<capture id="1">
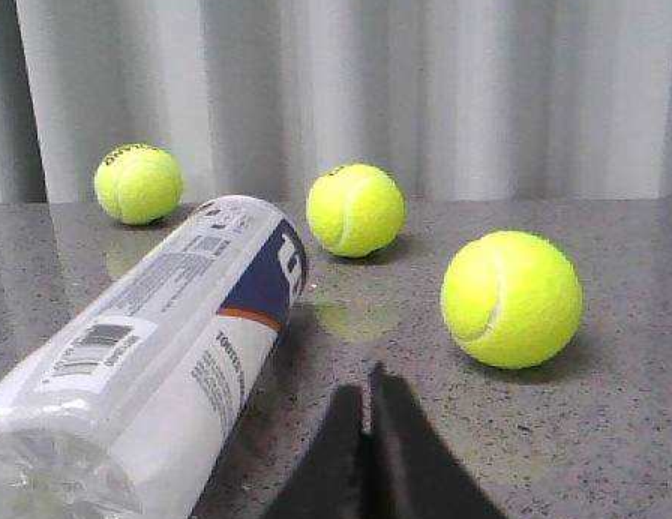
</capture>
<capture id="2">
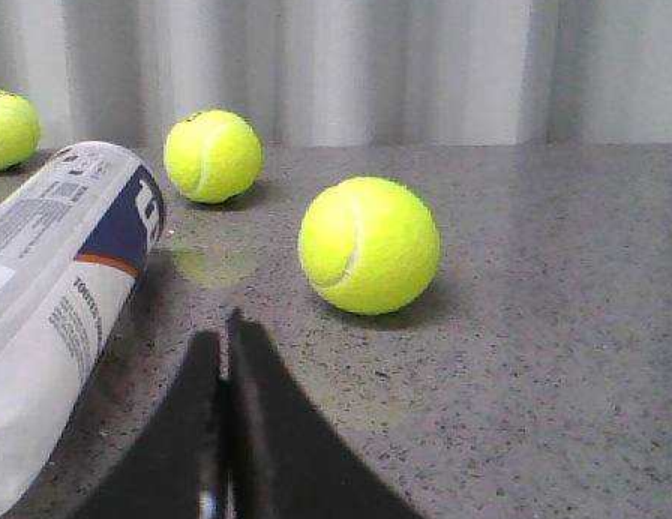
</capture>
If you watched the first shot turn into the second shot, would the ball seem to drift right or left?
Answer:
Left.
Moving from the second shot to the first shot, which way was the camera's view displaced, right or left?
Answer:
Left.
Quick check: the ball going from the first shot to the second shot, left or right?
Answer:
Left.
